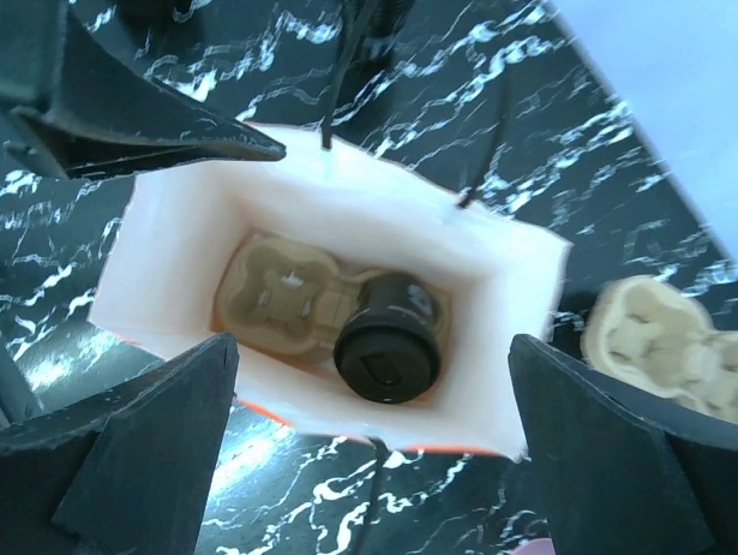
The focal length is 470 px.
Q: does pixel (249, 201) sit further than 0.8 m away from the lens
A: No.
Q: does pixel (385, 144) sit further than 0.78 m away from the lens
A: No.
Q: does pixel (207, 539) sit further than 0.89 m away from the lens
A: No.
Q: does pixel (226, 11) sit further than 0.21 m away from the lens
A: Yes.
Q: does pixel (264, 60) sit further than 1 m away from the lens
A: No.
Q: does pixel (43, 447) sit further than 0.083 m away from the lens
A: No.
